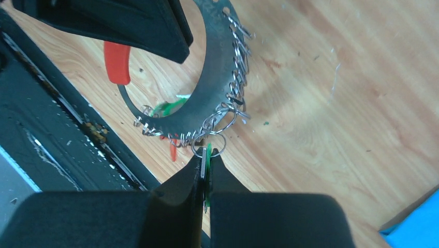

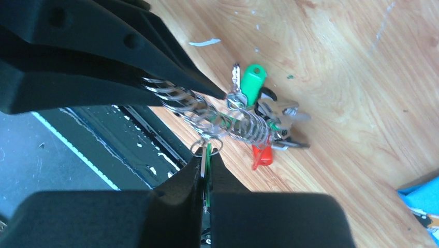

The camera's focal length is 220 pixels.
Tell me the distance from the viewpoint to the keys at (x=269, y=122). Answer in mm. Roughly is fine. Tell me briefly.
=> About 214 millimetres from the camera.
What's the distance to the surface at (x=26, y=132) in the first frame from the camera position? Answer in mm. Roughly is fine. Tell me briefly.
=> Around 315 millimetres.
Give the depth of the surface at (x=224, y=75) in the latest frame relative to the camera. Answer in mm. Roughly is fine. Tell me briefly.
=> 243 millimetres from the camera.
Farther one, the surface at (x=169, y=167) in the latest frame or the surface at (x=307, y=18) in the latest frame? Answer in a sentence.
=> The surface at (x=169, y=167) in the latest frame lies farther out.
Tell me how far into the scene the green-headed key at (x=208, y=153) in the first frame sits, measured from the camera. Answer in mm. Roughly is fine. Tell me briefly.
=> Close to 128 millimetres.
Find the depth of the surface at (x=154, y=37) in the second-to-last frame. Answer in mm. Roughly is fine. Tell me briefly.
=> Close to 129 millimetres.
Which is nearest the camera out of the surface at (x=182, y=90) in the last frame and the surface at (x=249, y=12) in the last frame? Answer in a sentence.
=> The surface at (x=182, y=90) in the last frame sits closer.
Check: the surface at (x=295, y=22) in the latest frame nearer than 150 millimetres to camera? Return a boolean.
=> false
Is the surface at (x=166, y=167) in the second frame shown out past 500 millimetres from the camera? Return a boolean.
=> false
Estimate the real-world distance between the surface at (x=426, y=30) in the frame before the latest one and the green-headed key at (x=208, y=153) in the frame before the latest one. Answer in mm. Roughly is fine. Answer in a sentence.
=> I'd say 250 millimetres.
